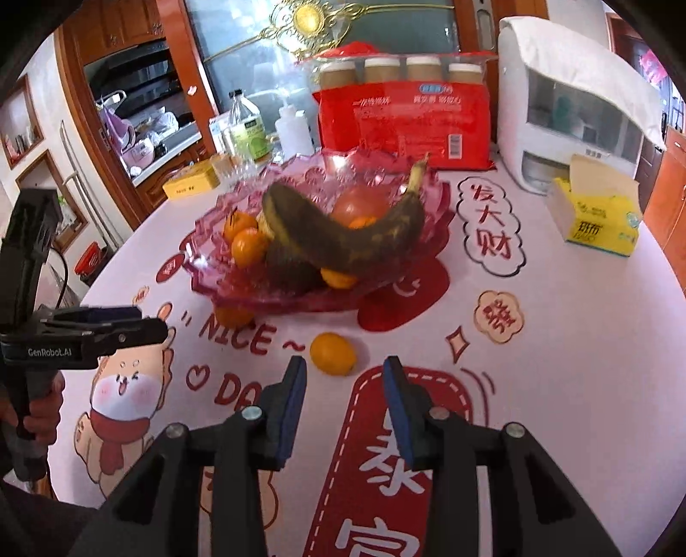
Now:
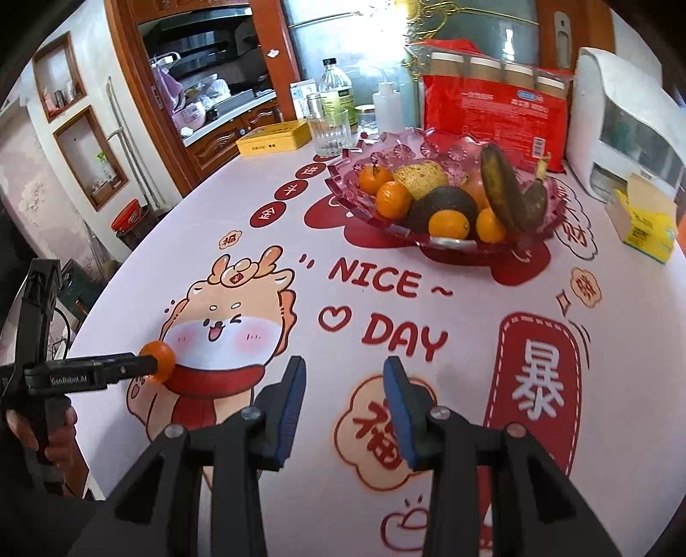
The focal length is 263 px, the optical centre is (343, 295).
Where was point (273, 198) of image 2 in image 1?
[178, 249]
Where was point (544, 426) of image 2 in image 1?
[402, 504]
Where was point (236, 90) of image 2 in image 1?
[184, 121]
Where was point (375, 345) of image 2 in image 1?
[224, 405]
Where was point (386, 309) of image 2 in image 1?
[237, 368]
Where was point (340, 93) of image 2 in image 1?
[247, 125]
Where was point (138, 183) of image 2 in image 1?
[95, 225]
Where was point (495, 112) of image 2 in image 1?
[396, 116]
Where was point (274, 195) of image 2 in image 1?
[179, 246]
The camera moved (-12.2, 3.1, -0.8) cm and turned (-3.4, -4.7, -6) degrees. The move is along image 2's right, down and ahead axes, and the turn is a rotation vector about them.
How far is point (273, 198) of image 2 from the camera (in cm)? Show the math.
In image 1: (178, 249)
Lens distortion: too large to triangulate
Depth by eye ~ 39.5 cm
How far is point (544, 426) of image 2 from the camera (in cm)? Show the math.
In image 1: (402, 504)
Lens distortion: too large to triangulate
Depth by eye ~ 14.2 cm
